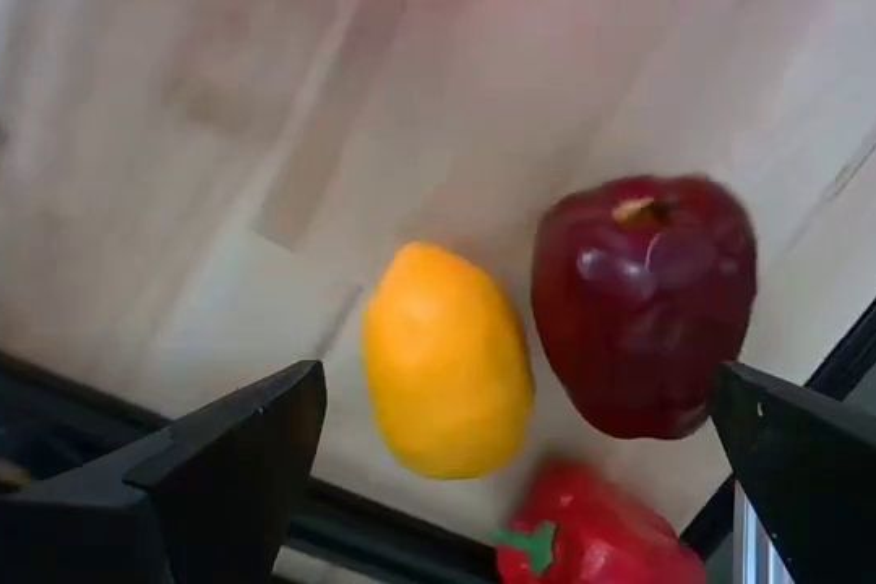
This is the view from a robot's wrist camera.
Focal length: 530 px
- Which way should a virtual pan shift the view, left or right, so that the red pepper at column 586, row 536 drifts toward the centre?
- Right
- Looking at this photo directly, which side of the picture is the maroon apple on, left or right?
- Right
